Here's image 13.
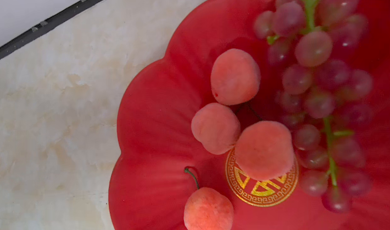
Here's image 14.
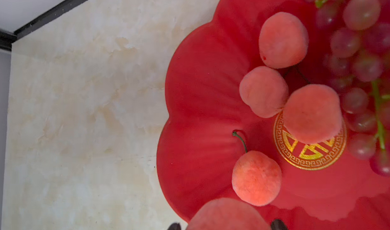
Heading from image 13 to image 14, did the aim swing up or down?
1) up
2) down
2) down

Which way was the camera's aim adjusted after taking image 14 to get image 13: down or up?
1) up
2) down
1) up

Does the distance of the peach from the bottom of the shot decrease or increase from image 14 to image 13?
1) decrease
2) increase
1) decrease

